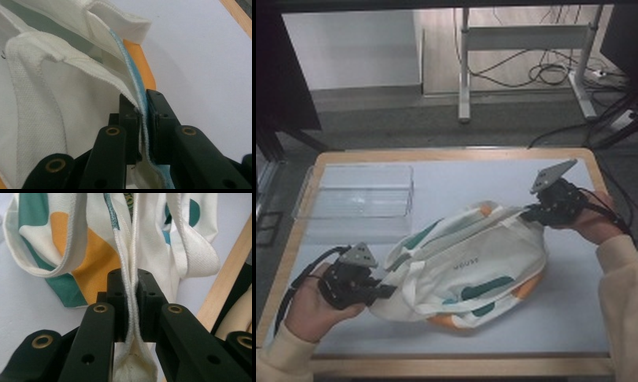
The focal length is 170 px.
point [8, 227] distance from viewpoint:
18.9 cm.
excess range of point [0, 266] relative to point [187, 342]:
12.7 cm.
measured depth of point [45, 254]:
17.5 cm.
